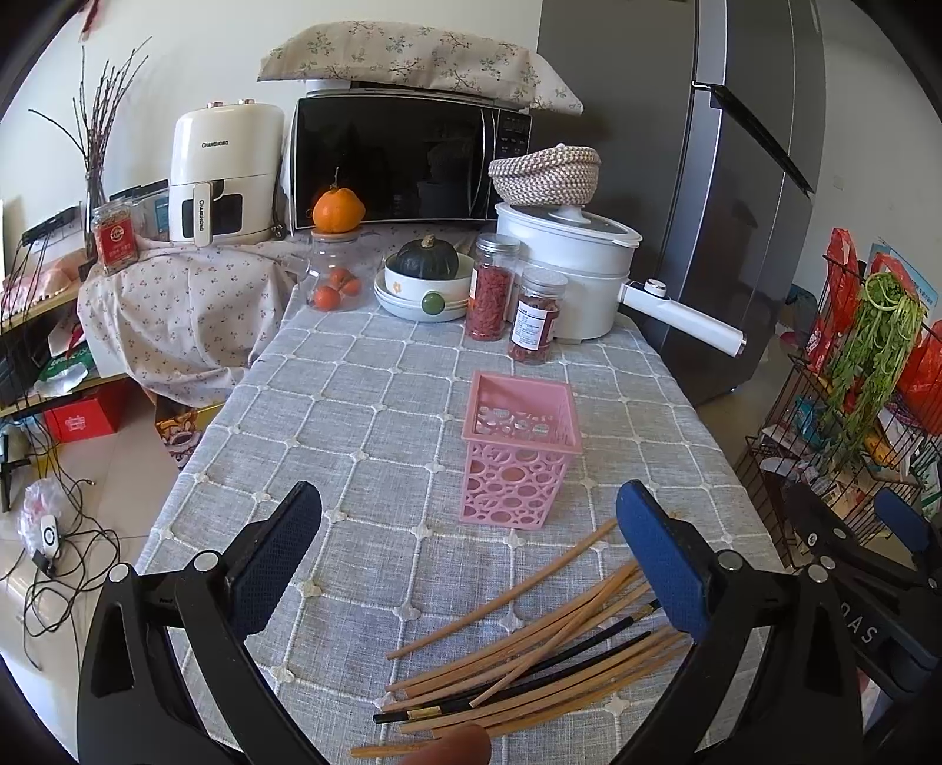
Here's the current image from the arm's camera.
### Determine the distance from the wooden chopstick @ x=603, y=529 to the white pot @ x=590, y=248. Measure in inches. Answer in JSON.
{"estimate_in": 14.0}

### Set the gripper width for the dark green squash @ x=423, y=259: how wide is it? Measure in inches. Answer in JSON.
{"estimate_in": 4.0}

### How far does the dark green squash @ x=423, y=259 sit from the microwave @ x=413, y=152? Measure in inches. Answer in JSON.
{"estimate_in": 9.2}

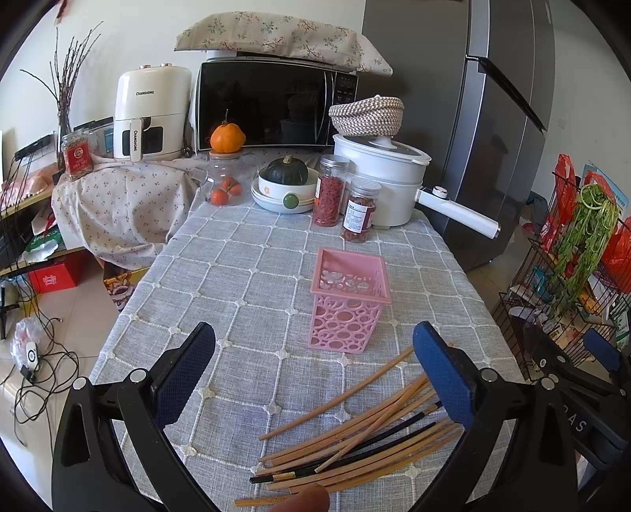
### Determine the distance from the microwave @ x=279, y=100 to the wooden chopstick @ x=406, y=353. Measure in inches. Answer in JSON.
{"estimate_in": 25.6}

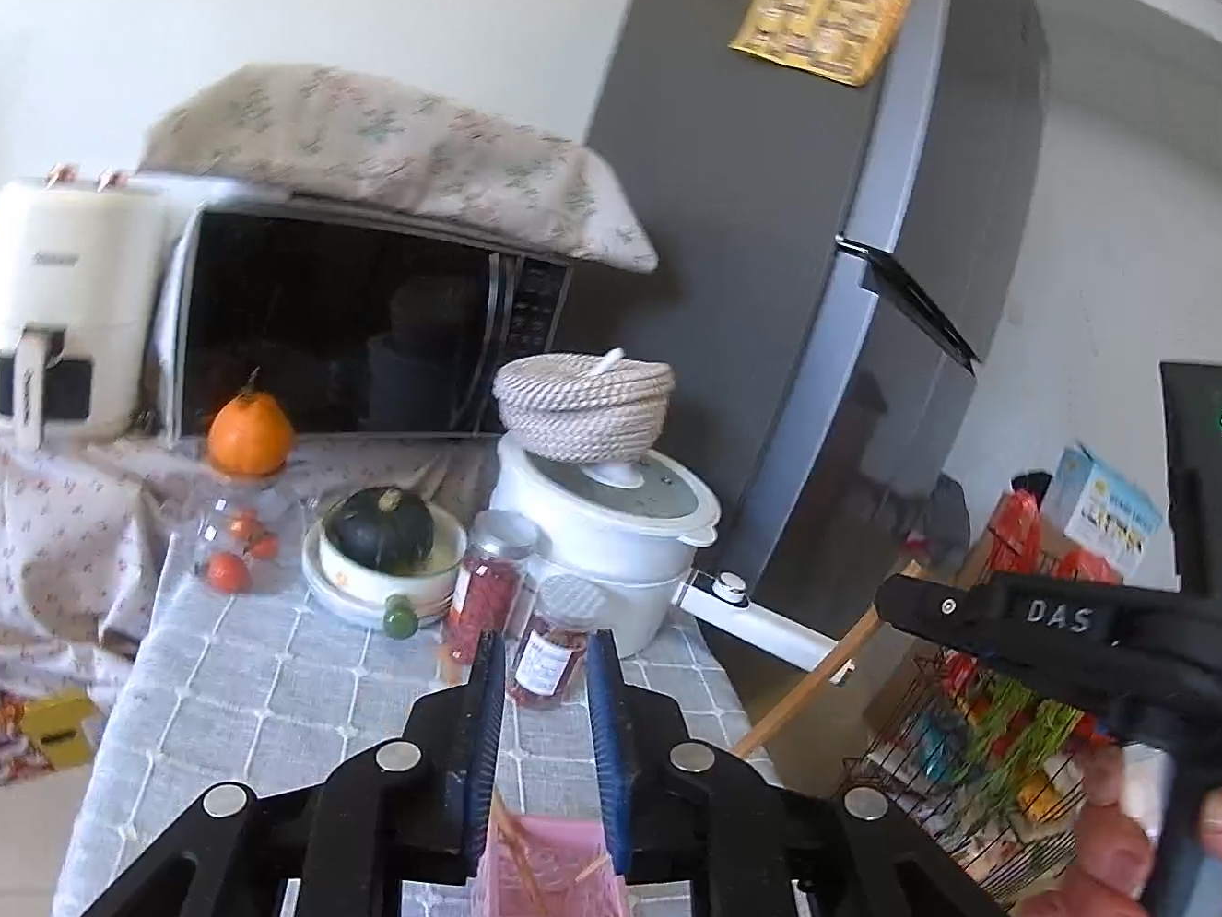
### Determine the distance from the microwave @ x=373, y=321 to the white air fryer @ x=81, y=337. Measure in inches. Answer in JSON.
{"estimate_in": 13.4}

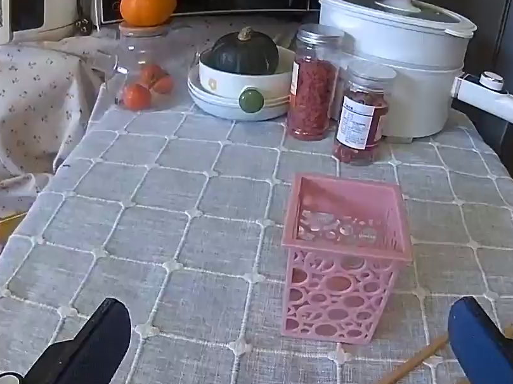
### Determine the distance from the wooden chopstick @ x=437, y=345 to the dark green squash @ x=240, y=53. Measure in inches. Answer in JSON.
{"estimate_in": 17.5}

